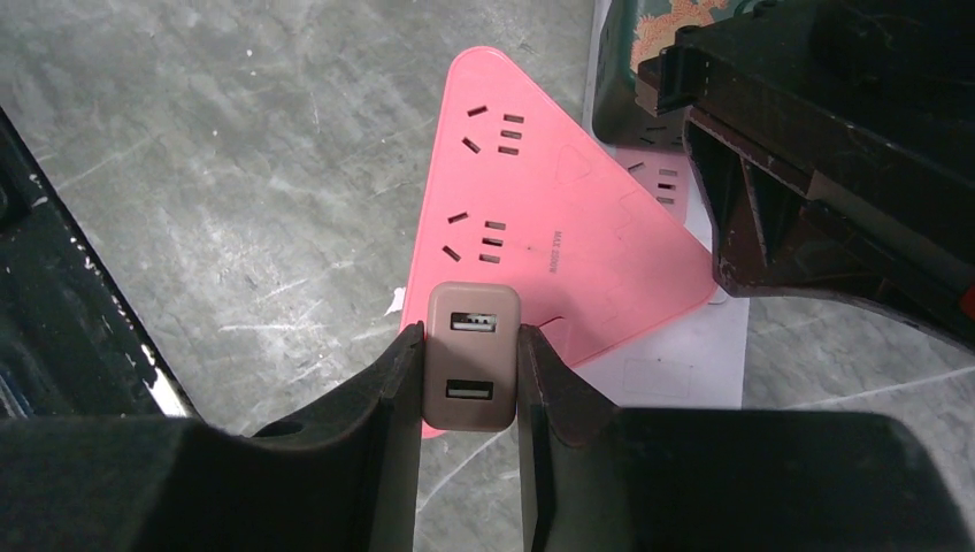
<question>Taking the point where the gripper's fingers meet when closed as the origin, give the x, y, z location of the pink triangular power strip in millimetres along the camera axes, x right, y down, z forward.</question>
<answer>(23, -37, 37)</answer>
<question>How is the plug positioned relative to the gripper's fingertips? Answer with x, y, z in millimetres, where the camera axes are x right, y down, z forward.</question>
<answer>(0, -9, -13)</answer>
